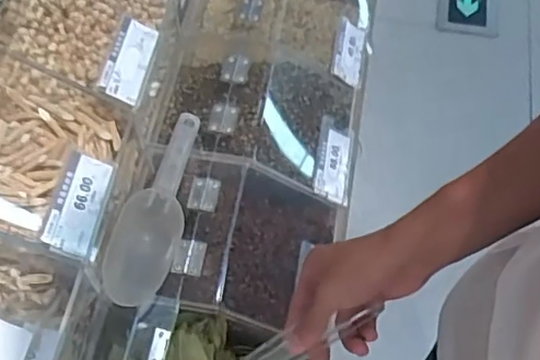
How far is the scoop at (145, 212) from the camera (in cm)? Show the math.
Opposite edges: (193, 115), (119, 306)
Real size: about 19.7 cm
Apparent size = sqrt((193 - 119)^2 + (306 - 115)^2) = 205 px
Focal length: about 610 px
Depth = focal length * real size / apparent size = 610 * 19.7 / 205 = 58.6 cm
